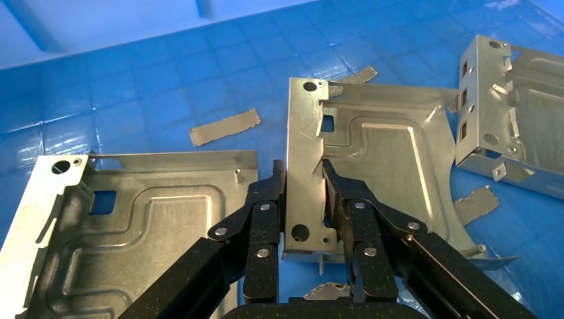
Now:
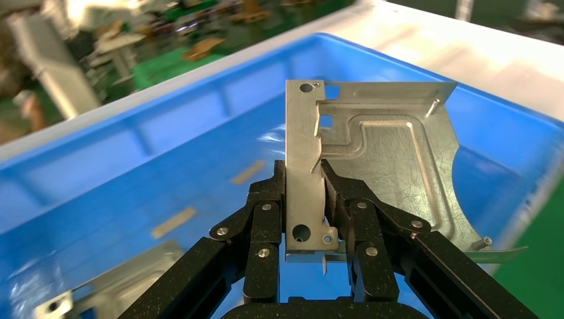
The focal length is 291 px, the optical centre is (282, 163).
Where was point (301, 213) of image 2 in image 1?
moved
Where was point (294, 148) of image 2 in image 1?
moved
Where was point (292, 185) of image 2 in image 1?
moved
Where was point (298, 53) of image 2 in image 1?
out of view
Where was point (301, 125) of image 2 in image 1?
moved
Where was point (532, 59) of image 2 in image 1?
out of view
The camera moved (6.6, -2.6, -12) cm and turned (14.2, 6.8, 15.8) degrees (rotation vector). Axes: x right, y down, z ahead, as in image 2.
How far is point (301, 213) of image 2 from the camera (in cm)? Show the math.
Same point in image 1: it moved, so can't triangulate
Depth ≈ 14.9 cm
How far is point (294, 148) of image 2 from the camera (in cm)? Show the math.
Same point in image 1: it moved, so can't triangulate
Depth ≈ 16.8 cm
